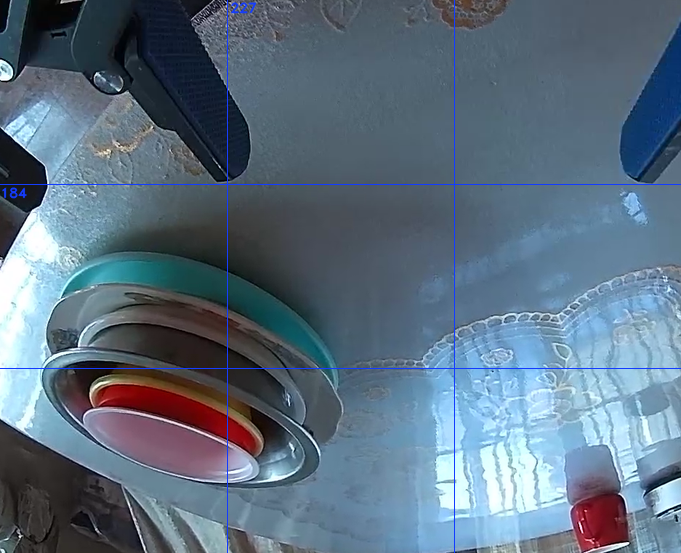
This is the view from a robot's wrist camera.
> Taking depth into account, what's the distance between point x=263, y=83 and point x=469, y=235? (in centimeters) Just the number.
12
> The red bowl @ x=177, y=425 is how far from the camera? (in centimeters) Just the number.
21
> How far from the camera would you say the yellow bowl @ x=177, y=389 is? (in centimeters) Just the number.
22
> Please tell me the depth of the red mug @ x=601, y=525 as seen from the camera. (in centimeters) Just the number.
49
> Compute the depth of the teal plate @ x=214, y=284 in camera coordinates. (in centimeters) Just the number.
22
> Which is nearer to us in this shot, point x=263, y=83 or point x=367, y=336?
point x=263, y=83
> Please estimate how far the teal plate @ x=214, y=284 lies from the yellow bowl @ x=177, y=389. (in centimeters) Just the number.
6
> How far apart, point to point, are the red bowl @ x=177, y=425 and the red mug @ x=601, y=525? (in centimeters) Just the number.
61
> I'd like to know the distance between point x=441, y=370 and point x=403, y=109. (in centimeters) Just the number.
19
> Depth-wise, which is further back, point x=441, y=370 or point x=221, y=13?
point x=441, y=370
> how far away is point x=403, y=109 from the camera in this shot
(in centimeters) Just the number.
17
